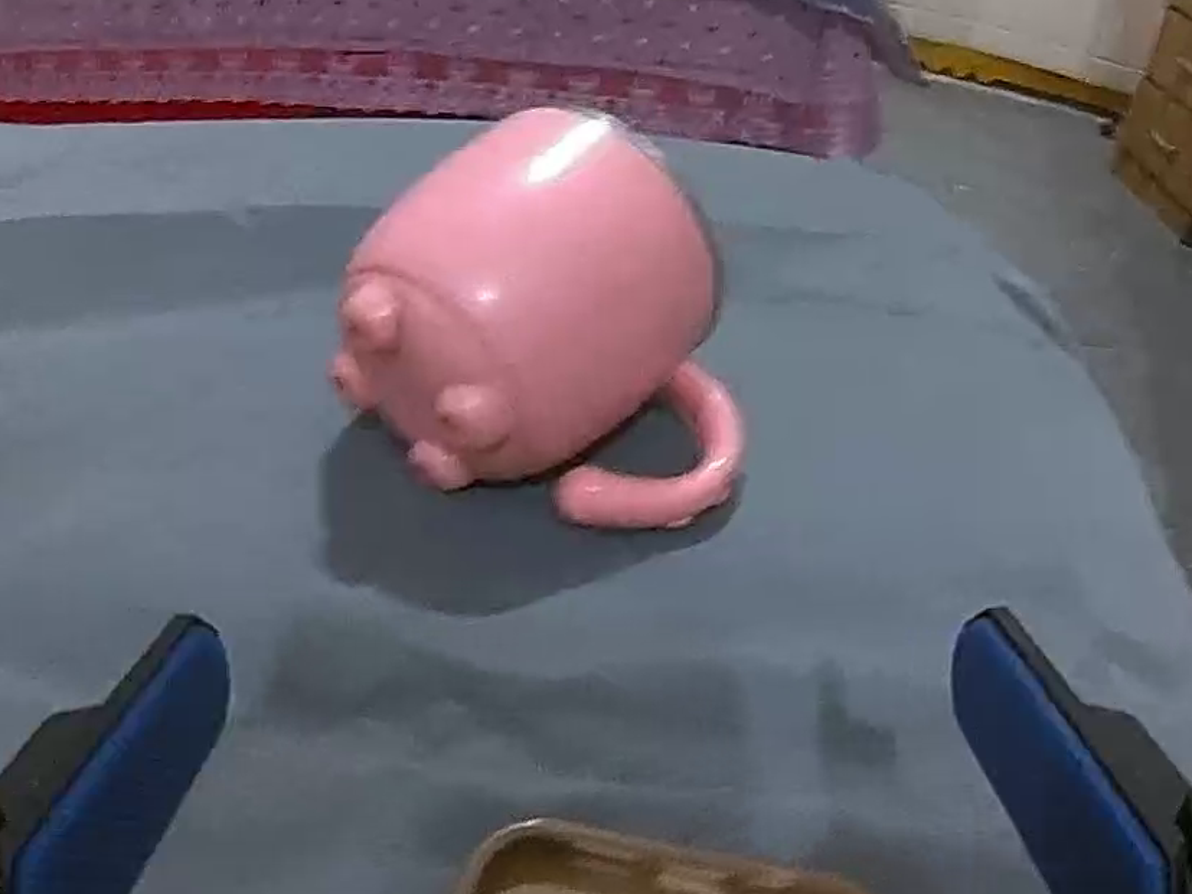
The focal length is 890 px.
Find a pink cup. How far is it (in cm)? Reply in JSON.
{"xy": [538, 286], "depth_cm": 18.2}
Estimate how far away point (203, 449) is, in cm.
20.5
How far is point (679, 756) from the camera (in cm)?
15.5
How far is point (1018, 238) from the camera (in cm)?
152.7
